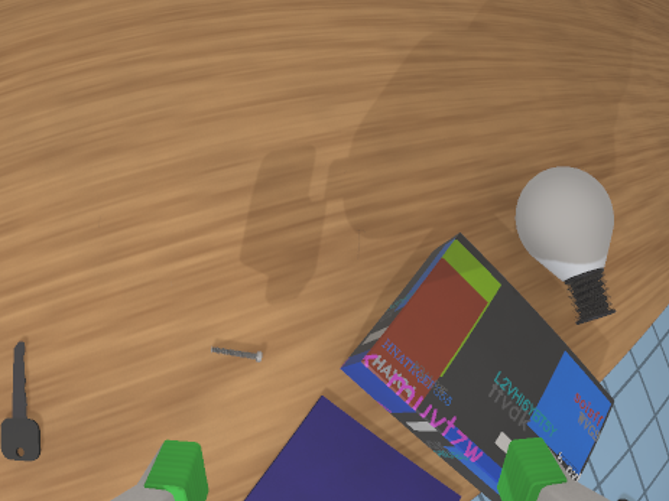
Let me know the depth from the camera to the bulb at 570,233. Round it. 0.22 m from the camera.
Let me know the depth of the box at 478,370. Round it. 0.20 m from the camera.
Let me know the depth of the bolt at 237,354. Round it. 0.19 m from the camera.
